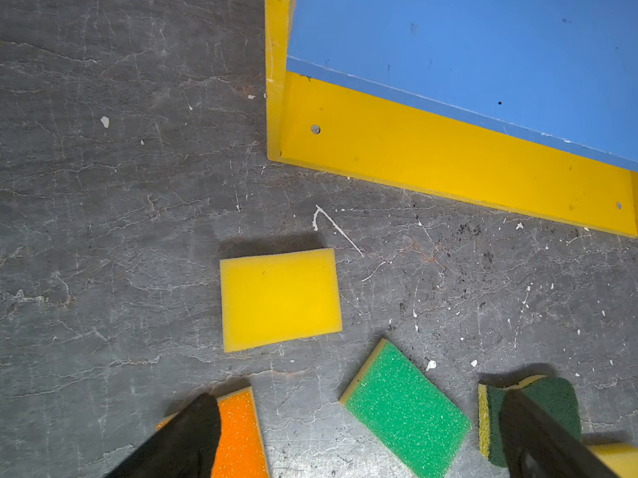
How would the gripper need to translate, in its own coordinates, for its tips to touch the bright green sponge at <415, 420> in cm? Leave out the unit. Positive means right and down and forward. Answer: 5.3, 18.2, 12.3
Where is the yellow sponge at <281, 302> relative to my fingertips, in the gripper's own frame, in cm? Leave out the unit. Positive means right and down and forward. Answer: -6.6, 7.6, 15.2
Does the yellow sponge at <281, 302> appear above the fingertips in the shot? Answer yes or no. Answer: yes
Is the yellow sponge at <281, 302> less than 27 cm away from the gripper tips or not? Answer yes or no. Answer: yes
